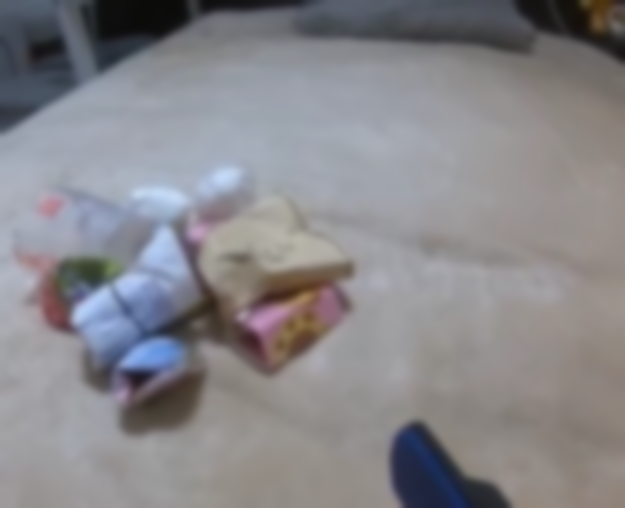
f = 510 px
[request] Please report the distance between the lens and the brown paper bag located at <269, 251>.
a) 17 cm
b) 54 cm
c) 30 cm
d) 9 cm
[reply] c
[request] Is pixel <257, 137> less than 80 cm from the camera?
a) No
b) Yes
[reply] b
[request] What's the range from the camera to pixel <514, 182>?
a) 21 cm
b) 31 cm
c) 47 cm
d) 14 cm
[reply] c
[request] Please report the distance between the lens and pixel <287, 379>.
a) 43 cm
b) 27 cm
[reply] b
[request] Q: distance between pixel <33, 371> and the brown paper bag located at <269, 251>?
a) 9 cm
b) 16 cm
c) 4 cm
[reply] b
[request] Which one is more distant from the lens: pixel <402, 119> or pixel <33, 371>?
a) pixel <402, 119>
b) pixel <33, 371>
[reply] a
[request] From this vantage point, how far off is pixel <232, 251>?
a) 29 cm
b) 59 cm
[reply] a
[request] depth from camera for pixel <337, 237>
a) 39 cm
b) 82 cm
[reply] a
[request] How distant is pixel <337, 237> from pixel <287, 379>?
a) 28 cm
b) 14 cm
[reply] b
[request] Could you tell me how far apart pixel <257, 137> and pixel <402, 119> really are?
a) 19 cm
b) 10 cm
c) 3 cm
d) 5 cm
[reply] a
